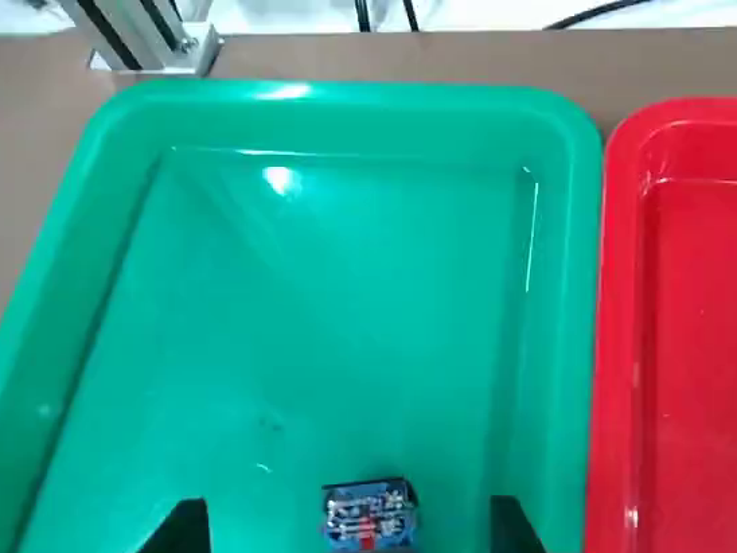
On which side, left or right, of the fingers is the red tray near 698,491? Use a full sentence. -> Relative to the gripper, the red tray near 698,491 is on the right.
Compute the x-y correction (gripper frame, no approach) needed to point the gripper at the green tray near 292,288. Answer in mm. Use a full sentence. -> The gripper should go 36 mm to the left and 60 mm up.
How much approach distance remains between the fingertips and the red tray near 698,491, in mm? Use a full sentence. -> Counting only the direction the gripper points, the red tray near 698,491 is ahead of the jaw tips by 45 mm.
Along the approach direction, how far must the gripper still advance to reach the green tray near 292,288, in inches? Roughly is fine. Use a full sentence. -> Ignoring sideways offset, the green tray near 292,288 is ahead of the fingertips along the tool axis by 4 in.
